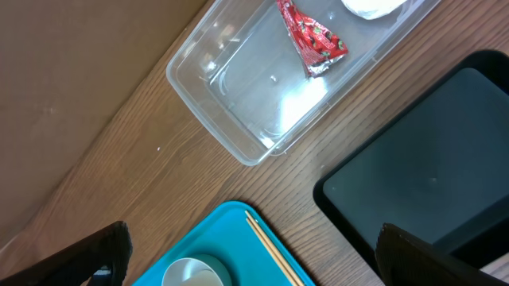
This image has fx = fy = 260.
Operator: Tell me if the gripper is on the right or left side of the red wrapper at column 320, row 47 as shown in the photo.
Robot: left
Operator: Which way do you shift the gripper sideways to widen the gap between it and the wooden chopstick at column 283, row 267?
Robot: left
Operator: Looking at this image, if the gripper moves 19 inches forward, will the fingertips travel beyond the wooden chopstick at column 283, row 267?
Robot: yes
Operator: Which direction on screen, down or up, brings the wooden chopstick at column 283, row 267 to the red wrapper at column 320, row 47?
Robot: up
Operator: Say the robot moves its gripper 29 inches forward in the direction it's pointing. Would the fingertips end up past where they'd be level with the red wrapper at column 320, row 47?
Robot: yes
